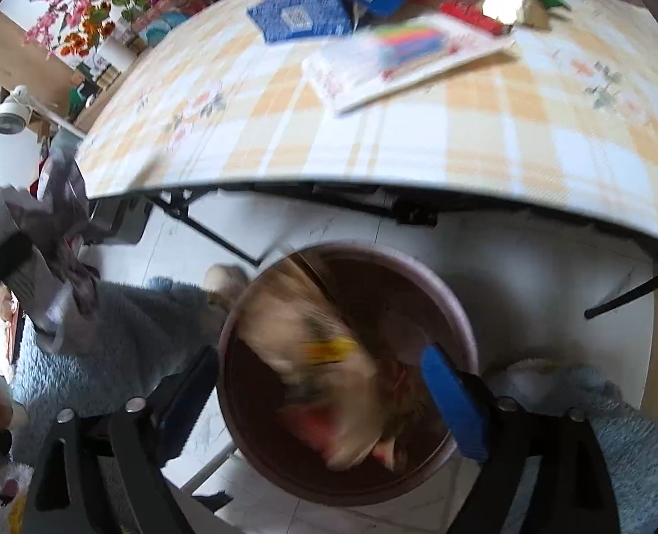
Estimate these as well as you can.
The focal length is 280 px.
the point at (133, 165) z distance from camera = 185 millimeters
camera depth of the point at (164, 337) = 335 millimeters
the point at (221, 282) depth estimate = 630 millimeters
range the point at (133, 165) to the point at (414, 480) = 361 millimeters
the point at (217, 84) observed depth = 174 millimeters
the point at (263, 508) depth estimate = 588 millimeters
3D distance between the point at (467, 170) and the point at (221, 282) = 625 millimeters
